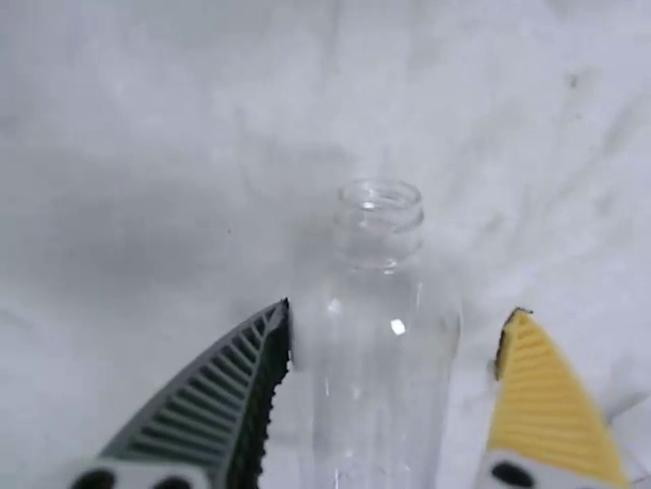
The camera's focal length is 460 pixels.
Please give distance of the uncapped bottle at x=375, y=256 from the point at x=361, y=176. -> 2.2 centimetres
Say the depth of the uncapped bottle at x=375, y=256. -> 12.7 centimetres
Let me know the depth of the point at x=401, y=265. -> 12.8 centimetres
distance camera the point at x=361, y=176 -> 12.1 centimetres
